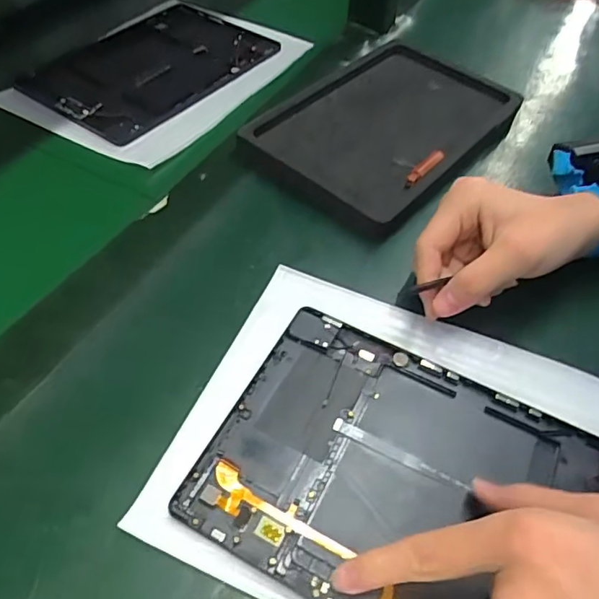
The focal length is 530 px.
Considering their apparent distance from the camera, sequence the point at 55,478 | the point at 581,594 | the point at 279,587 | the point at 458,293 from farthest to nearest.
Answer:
the point at 458,293
the point at 55,478
the point at 279,587
the point at 581,594

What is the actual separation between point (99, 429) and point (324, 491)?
133 mm

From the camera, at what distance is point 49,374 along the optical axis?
1.072ft

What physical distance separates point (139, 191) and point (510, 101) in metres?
0.35

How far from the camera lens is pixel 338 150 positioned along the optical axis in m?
0.45

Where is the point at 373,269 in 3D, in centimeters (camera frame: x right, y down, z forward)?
(5.5, -2.2, 39.3)

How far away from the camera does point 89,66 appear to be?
1.804 feet

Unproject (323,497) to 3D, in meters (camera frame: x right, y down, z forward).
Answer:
(0.013, 0.108, 0.289)

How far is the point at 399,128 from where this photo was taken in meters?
0.48

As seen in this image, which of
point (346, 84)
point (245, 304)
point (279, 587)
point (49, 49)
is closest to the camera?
point (279, 587)

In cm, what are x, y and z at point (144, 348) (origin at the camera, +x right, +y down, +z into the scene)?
(-10.0, 3.2, 34.5)

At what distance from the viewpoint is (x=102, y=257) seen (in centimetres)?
38.5

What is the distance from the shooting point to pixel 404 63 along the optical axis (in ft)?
1.75

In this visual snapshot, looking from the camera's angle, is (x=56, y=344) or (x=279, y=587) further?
(x=56, y=344)

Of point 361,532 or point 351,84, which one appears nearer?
point 361,532

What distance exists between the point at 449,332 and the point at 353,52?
1.181ft

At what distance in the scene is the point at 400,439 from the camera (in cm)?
31.4

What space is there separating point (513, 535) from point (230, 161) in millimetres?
356

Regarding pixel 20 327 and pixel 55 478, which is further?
pixel 20 327

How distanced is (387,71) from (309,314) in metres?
0.30

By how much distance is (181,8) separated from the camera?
0.63m

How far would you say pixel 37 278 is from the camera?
1.444 feet

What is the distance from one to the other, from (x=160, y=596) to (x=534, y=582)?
170 mm
